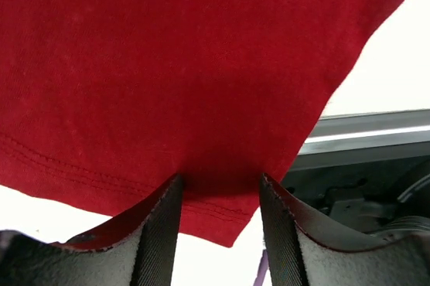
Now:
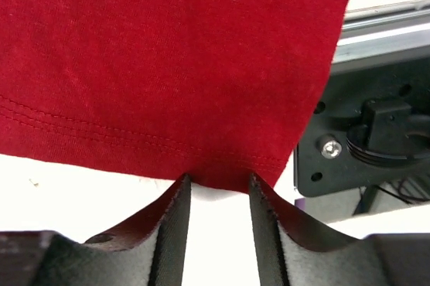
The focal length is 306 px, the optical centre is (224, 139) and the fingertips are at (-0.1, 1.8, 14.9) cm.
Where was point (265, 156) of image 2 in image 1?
[234, 210]
